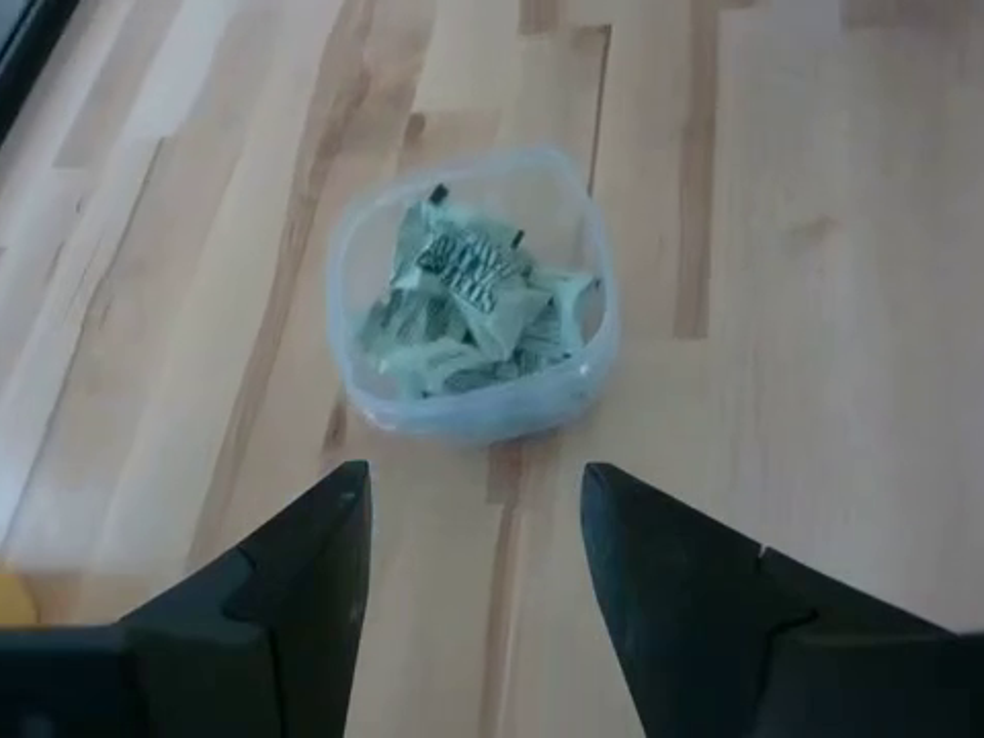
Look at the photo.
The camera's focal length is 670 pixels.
What depth would a depth sensor at the camera report for the small cup at column 470, row 400? Roughly is fine.
Answer:
About 17 cm
